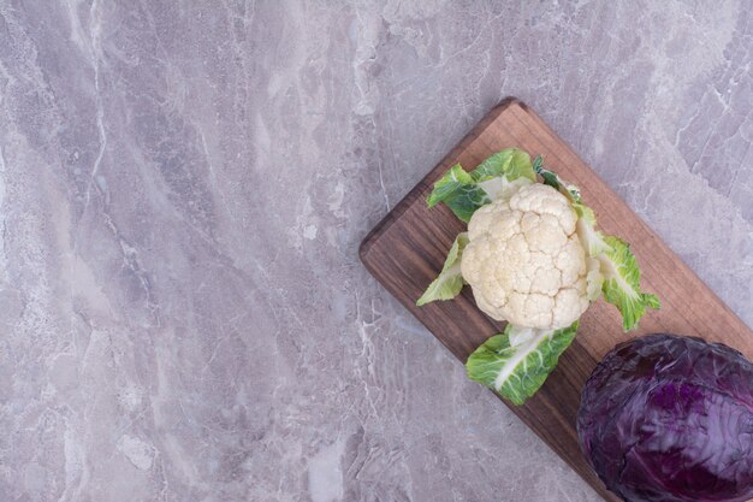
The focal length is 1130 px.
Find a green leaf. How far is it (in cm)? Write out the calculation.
Location: (519, 360)
Edge pixels: (473, 379), (576, 331)
Apparent size = sqrt((576 - 473)**2 + (379 - 331)**2) = 114 px
Physical size ~ 11.2 cm
Depth = focal length * physical size / apparent size = 1130 * 11.2 / 114 = 111.0 cm
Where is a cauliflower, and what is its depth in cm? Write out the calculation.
Location: (529, 266)
Edge pixels: (496, 153), (556, 365)
Apparent size = sqrt((556 - 496)**2 + (365 - 153)**2) = 220 px
Physical size ~ 20.8 cm
Depth = focal length * physical size / apparent size = 1130 * 20.8 / 220 = 106.8 cm
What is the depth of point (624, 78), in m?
1.170
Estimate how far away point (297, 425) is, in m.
1.203
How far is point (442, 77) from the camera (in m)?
1.172
